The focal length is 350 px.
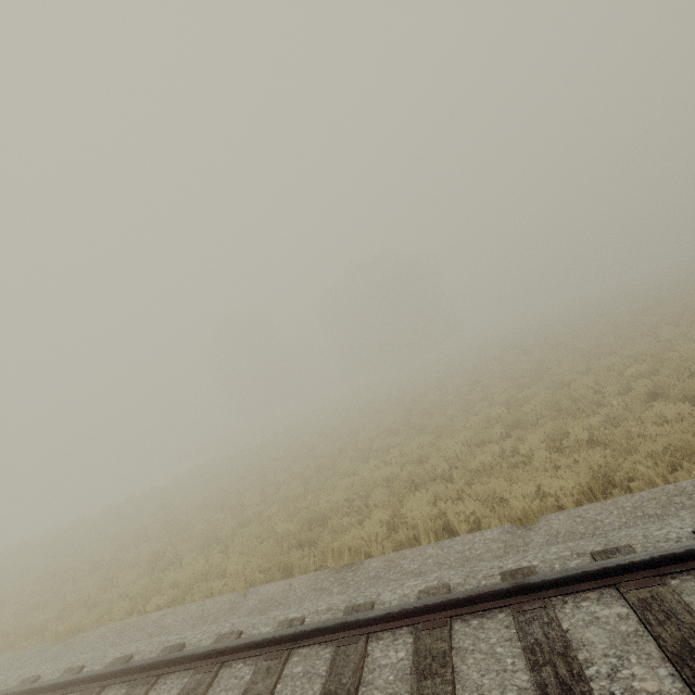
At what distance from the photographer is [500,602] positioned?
3.91 m

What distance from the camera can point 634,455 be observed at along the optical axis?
20.0 feet

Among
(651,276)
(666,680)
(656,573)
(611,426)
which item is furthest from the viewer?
(651,276)

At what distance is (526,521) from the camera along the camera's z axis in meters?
5.46

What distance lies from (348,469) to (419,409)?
271 inches

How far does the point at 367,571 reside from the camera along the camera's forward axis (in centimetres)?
584

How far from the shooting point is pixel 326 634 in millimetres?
4426

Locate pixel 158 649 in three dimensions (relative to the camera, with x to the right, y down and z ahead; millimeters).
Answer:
(-3099, 4947, 5684)

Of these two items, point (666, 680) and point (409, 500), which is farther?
point (409, 500)

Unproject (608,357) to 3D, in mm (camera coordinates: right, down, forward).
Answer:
(9618, 380, 12797)

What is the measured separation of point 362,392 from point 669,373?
1203 inches

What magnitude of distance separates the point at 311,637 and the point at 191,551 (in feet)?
24.7

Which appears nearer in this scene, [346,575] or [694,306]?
[346,575]

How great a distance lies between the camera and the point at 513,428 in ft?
35.3

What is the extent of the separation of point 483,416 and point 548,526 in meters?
7.76

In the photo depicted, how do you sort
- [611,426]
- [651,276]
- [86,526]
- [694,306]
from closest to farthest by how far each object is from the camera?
[611,426] → [694,306] → [86,526] → [651,276]

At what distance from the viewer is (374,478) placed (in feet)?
32.6

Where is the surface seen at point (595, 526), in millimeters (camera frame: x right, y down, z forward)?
(3453, 2486, 4836)

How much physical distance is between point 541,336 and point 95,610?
30.6 m

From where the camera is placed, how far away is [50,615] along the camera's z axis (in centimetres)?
944

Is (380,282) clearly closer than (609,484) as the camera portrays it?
No
